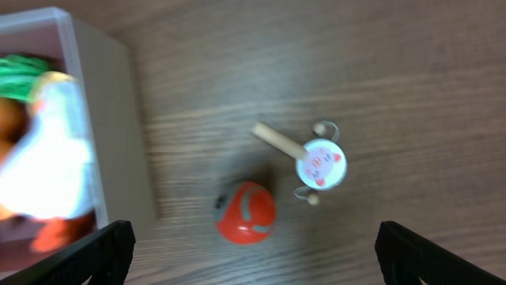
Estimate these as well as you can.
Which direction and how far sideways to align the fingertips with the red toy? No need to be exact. 4mm to the left
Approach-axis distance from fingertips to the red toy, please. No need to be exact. 102mm
